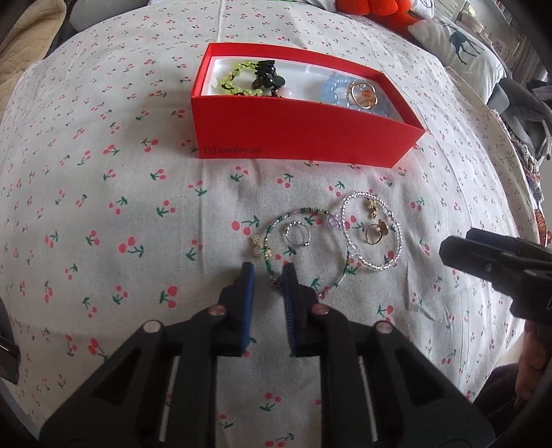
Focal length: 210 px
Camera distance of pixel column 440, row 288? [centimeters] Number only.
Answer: 12.5
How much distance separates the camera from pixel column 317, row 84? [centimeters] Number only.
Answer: 15.3
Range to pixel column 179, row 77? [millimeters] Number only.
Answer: 177
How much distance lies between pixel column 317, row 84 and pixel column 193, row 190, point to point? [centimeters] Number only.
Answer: 13.5
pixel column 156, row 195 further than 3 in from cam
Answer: yes
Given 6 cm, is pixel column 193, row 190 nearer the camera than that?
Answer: no
